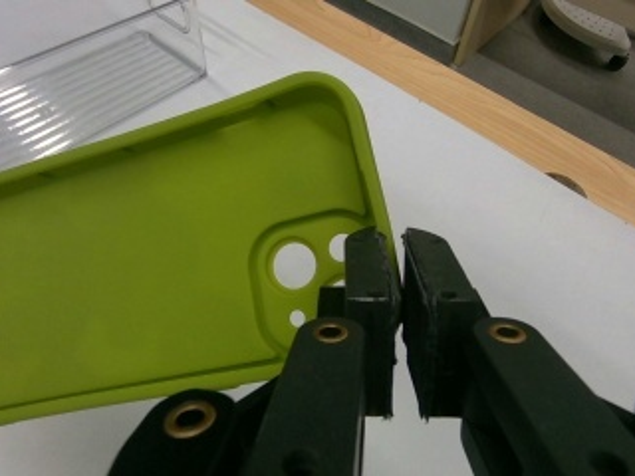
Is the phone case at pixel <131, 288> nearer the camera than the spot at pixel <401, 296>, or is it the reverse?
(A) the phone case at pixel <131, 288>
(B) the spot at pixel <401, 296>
B
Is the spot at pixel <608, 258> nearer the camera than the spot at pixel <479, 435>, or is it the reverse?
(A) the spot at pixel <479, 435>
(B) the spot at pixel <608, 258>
A
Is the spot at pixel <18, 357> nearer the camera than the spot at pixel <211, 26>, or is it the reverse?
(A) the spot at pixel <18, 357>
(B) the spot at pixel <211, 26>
A
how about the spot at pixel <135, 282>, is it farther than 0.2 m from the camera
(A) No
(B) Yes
A
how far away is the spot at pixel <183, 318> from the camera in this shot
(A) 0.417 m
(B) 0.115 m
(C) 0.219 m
B
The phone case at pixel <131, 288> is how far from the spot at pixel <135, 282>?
0.002 m.
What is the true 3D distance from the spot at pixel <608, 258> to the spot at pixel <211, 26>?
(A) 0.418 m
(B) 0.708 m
A
